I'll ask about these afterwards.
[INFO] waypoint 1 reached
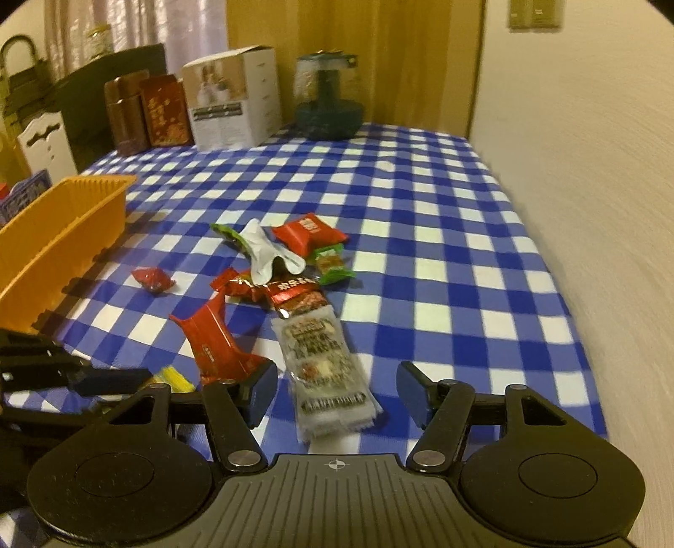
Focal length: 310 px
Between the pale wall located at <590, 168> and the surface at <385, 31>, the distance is 47.4 centimeters.
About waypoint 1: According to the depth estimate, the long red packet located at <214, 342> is 17.6 centimeters from the camera.
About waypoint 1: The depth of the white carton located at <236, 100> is 44.7 centimeters.
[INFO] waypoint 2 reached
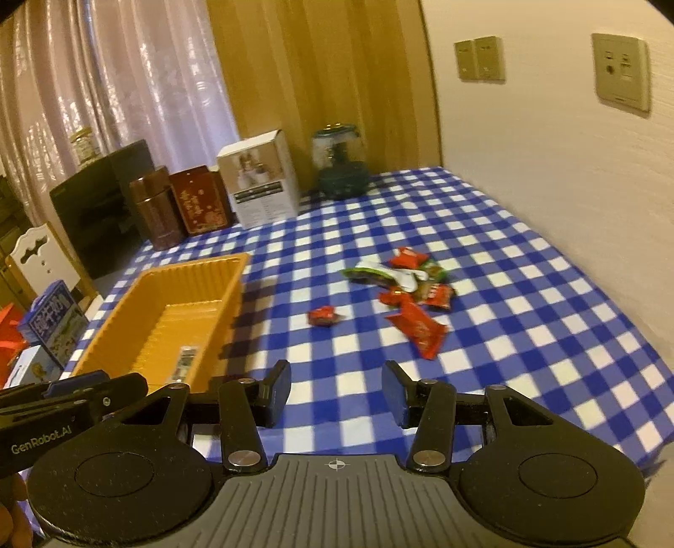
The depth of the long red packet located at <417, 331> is 31.9 centimeters.
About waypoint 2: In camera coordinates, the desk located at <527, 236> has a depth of 45.0 centimeters.
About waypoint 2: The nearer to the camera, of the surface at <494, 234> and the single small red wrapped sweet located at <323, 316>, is the single small red wrapped sweet located at <323, 316>.
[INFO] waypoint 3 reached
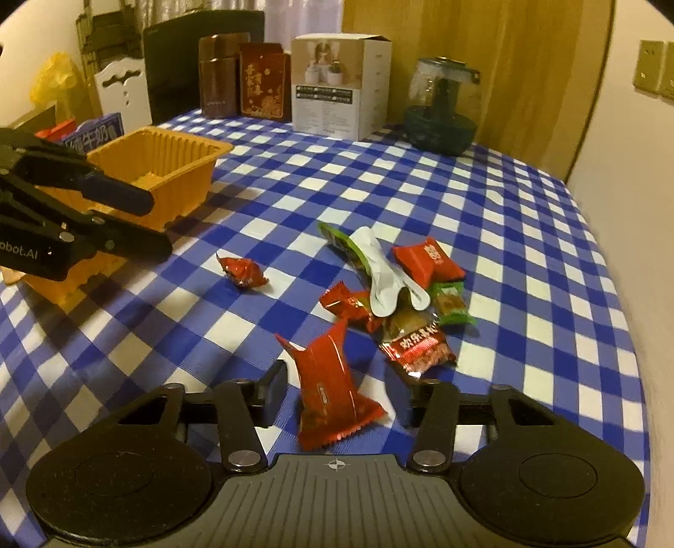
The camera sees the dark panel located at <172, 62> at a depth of 68.2 centimeters.
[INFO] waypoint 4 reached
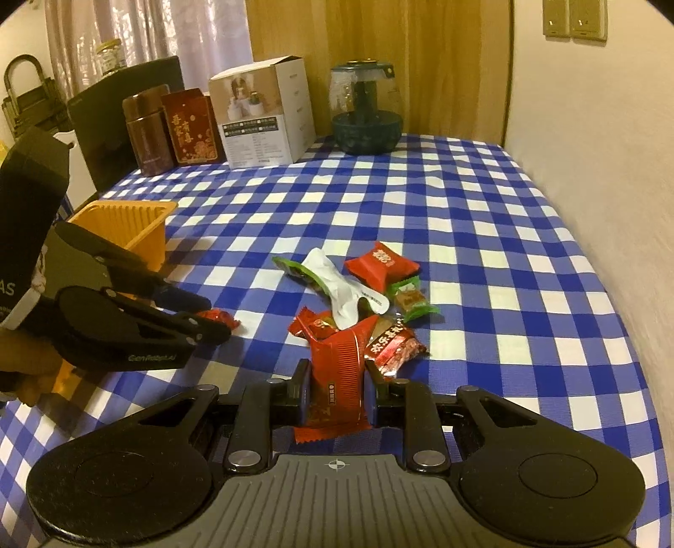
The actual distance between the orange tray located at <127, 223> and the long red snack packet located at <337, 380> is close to 37.9 centimeters.
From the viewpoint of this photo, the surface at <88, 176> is 113.6 centimeters away.
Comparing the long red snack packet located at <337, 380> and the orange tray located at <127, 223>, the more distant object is the orange tray.
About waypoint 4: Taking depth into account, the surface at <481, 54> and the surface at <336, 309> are 56.8 centimeters apart.
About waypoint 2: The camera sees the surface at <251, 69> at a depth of 58.7 centimeters.
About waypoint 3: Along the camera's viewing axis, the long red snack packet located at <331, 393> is 15.3 centimeters out.
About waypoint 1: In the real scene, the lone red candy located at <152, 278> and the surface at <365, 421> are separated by 21.2 centimeters, point to point.
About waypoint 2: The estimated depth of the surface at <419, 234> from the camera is 52.1 centimeters.
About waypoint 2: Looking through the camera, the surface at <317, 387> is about 31.7 centimeters away.
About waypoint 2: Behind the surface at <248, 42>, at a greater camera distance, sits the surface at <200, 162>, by 93.6 centimeters.
